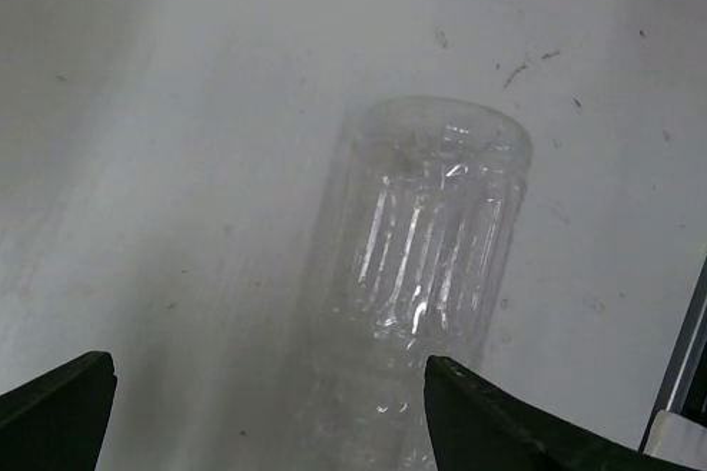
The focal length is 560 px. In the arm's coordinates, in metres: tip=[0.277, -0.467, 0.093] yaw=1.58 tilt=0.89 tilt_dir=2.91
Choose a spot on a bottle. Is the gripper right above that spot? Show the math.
Bottle: at (402, 277)
Going straight down, the gripper lands at: (217, 341)
Offset right in the picture ~ 0.080 m
Offset up in the picture ~ 0.025 m
Picture right, in the arm's axes = (cos(yaw), sin(yaw)) = (cos(1.58), sin(1.58)) = (-0.009, 1.000)
Picture up, in the arm's axes = (-sin(yaw), cos(yaw)) = (-1.000, -0.009)
Move = offset right * picture right + offset up * picture up = 0.080 * (-0.009, 1.000) + 0.025 * (-1.000, -0.009) = (-0.026, 0.080) m
New position = tip + move = (0.277, -0.467) + (-0.026, 0.080) = (0.251, -0.387) m
Distance to move = sqrt((-0.026)**2 + 0.080**2) = 0.084 m
Lined up (within 0.02 m)? 0.084 >= 0.02, so no
